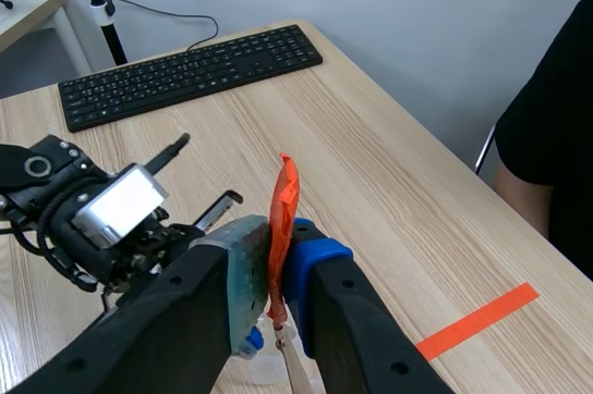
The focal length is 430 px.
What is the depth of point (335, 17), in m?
0.816
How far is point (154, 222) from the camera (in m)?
0.308
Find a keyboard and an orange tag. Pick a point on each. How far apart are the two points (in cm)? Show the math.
Keyboard: pixel (133, 89), depth ≈ 67.1 cm
Orange tag: pixel (286, 193), depth ≈ 11.0 cm
Gap in the image plane ≈ 34.9 cm
Depth gap = 67.1 - 11.0 = 56.1 cm
Total distance = sqrt(gap in the image plane^2 + depth gap^2) = sqrt(34.9^2 + 56.1^2) = 66.1 cm
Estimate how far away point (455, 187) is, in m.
0.559
